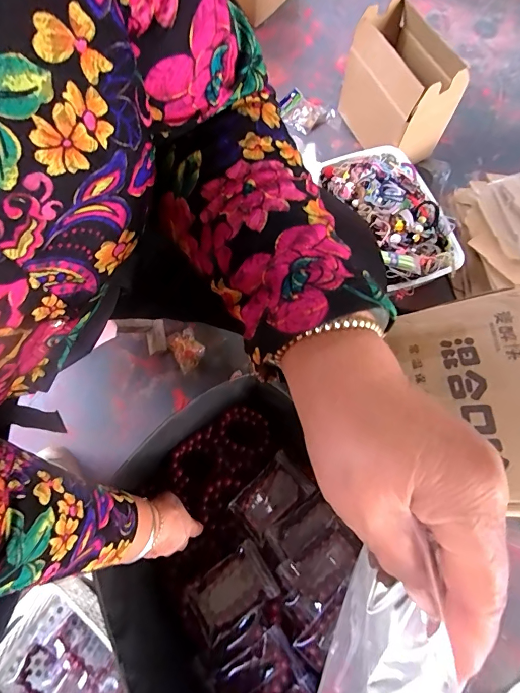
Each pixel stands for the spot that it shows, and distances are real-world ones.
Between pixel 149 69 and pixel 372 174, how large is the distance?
599 millimetres

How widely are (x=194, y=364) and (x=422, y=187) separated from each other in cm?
55.3

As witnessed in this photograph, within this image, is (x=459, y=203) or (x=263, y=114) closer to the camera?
(x=263, y=114)

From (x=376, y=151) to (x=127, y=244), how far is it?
689 millimetres

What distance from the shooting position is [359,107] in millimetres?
817

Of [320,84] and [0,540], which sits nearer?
[0,540]

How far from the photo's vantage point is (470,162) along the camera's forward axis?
0.87 metres

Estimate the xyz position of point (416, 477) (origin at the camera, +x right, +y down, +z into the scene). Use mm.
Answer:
(55, 45, 148)

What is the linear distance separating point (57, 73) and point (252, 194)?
0.11 metres

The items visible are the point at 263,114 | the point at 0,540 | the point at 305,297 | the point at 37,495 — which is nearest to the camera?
the point at 305,297

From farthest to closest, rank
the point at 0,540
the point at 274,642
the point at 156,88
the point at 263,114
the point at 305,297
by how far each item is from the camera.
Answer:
the point at 274,642
the point at 0,540
the point at 263,114
the point at 156,88
the point at 305,297

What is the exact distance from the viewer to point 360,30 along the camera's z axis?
72.9 centimetres

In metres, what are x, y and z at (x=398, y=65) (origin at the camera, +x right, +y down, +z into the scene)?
(0.255, -0.521, 0.671)

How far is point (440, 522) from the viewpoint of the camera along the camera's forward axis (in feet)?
0.49

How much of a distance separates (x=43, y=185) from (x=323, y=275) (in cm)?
14.3

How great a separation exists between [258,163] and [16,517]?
301 mm

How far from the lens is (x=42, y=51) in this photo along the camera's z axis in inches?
5.78

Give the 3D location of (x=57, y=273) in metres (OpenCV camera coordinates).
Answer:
(-0.118, -0.044, 0.218)

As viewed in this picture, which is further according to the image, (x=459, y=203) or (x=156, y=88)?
(x=459, y=203)

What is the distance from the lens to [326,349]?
17.7cm

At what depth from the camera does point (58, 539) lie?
1.076 feet

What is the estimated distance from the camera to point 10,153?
16.1 centimetres

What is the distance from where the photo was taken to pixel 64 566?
346mm
